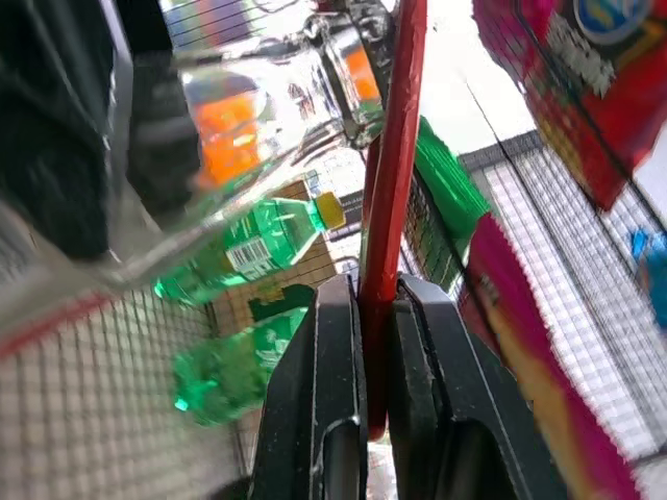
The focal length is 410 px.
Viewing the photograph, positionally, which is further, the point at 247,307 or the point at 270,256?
the point at 247,307

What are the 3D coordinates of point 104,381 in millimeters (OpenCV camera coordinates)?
(-116, 68, 210)

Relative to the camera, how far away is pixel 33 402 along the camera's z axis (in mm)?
165

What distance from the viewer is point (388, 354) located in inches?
3.08

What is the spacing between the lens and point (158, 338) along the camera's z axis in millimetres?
277

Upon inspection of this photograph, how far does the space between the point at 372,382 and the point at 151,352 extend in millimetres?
225

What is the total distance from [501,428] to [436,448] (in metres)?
0.010

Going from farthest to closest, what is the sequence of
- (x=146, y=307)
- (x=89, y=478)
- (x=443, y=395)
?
(x=146, y=307) → (x=89, y=478) → (x=443, y=395)

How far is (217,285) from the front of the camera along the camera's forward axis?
33.2cm

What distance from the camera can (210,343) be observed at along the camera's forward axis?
0.331 m

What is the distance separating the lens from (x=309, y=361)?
0.224 ft

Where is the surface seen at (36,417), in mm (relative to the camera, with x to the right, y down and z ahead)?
(-119, 68, 165)

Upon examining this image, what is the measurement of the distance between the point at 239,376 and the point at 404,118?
0.266 m

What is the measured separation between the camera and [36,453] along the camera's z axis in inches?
6.29

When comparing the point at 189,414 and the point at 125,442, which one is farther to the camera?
the point at 189,414

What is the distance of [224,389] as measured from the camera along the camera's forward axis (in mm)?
303

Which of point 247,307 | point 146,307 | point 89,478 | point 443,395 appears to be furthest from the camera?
point 247,307

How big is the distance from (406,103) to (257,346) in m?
0.259

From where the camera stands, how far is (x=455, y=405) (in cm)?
6.0

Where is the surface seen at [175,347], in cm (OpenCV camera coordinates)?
(-11.1, 7.0, 29.4)

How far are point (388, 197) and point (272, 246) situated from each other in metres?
0.249

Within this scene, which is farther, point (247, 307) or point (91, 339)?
point (247, 307)
